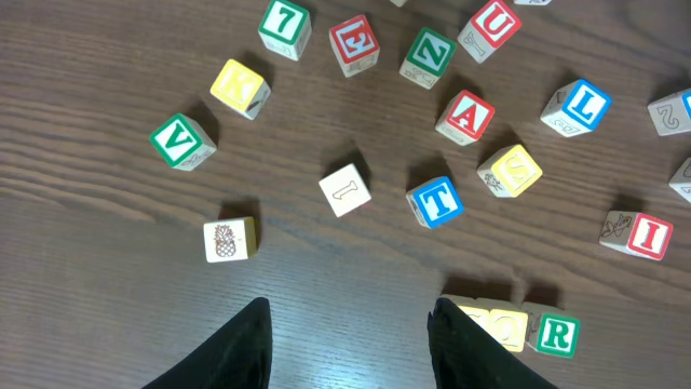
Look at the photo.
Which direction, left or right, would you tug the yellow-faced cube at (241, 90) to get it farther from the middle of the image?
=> left
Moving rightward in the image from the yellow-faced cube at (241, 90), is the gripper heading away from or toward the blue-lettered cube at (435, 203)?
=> toward
